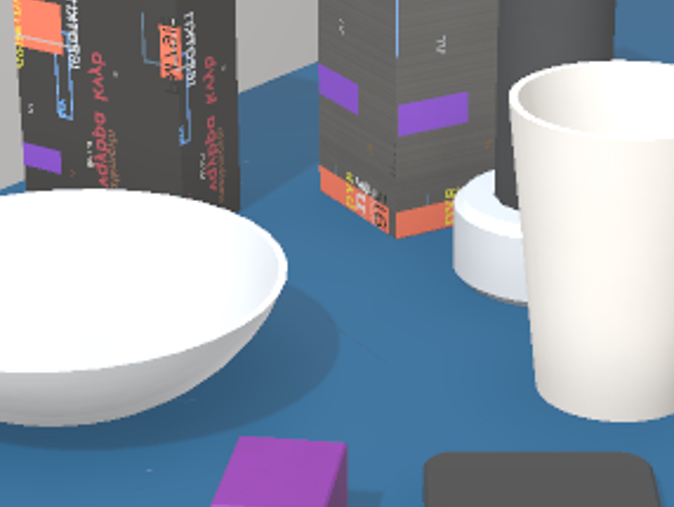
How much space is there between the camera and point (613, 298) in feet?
2.563

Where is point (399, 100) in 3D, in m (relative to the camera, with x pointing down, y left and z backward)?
(-0.064, -0.026, -0.937)

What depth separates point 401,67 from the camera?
3.058ft

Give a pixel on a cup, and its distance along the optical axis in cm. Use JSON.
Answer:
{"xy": [623, 227], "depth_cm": 76.7}

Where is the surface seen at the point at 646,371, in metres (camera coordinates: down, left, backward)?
(0.042, -0.110, -0.796)

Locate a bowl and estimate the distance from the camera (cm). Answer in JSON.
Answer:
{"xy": [62, 300], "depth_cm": 88.5}

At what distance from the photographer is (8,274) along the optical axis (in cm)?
88.6

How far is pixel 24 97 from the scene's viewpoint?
3.236 feet

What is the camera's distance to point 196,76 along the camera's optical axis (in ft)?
3.093

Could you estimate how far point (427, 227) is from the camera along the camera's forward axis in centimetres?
96.8

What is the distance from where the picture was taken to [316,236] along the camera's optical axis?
0.966 meters

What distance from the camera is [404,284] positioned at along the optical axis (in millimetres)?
919
